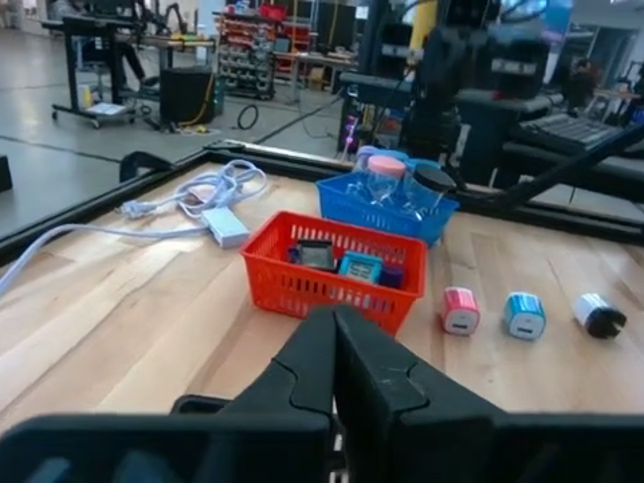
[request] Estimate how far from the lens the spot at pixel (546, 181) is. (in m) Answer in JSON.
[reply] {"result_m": 0.689}
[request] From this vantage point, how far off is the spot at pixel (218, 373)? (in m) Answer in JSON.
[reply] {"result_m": 0.309}
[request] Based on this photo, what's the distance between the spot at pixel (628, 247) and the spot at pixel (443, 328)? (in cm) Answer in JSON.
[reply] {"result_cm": 43.7}
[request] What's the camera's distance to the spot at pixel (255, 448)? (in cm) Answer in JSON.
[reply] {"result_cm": 3.5}
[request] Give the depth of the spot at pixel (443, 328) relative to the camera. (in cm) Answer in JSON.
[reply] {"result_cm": 39.8}
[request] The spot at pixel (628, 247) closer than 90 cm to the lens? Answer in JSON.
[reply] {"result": true}
